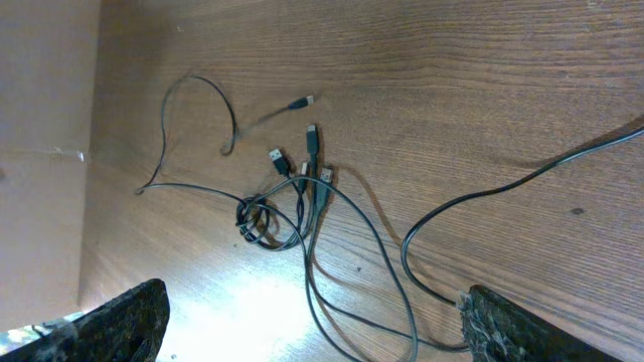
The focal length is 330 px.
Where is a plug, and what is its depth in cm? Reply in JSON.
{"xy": [280, 162], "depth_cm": 36.9}
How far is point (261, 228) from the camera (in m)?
0.396
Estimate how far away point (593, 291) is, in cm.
20.5
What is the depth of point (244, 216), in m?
0.409
